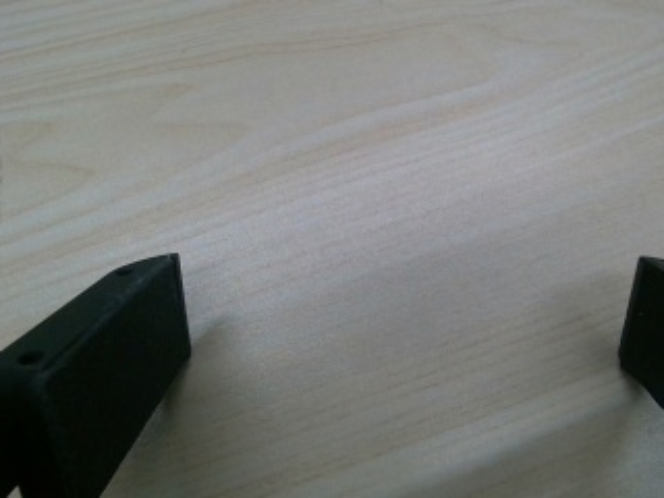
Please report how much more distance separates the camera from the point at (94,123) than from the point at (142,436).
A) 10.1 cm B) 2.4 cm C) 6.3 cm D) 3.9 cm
D) 3.9 cm
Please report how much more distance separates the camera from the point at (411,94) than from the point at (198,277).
2.1 cm.
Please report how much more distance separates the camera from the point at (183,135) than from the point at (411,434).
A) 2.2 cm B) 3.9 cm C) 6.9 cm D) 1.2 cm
B) 3.9 cm
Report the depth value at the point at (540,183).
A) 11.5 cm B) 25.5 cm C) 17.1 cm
A) 11.5 cm
